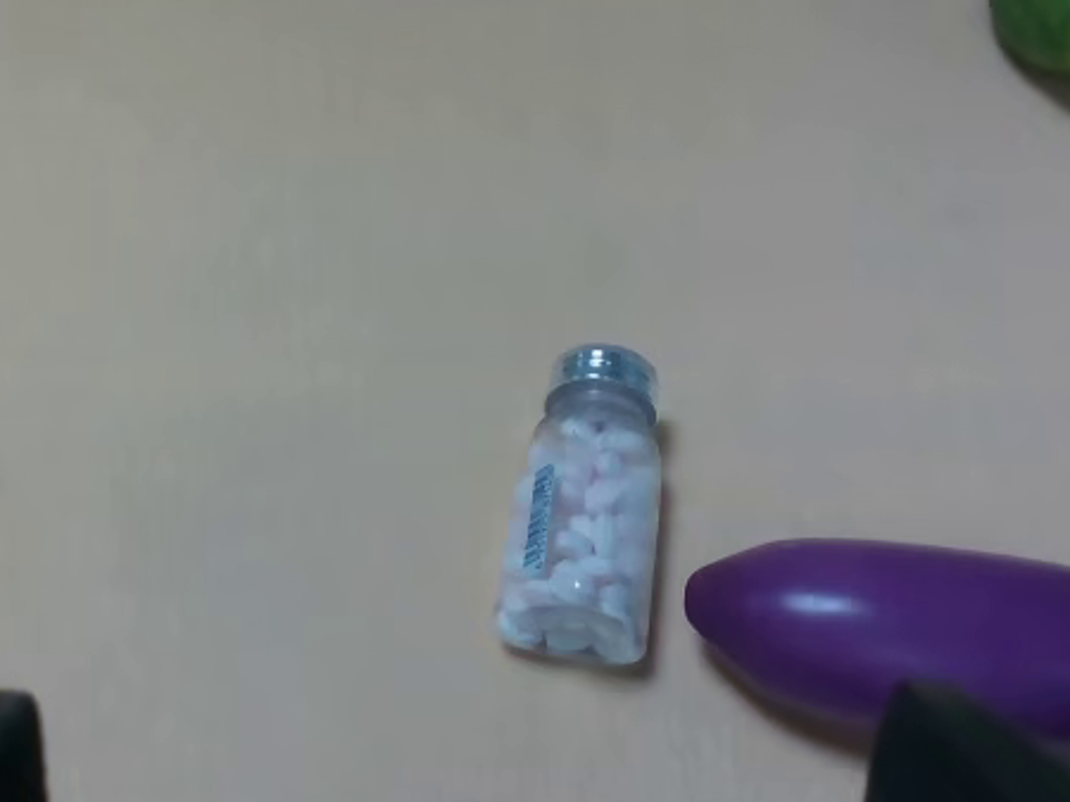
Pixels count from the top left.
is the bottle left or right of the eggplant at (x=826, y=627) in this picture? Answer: left
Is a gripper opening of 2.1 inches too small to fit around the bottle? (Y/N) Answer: N
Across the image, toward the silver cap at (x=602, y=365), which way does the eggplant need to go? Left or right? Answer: left
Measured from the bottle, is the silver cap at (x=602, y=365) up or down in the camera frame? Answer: up
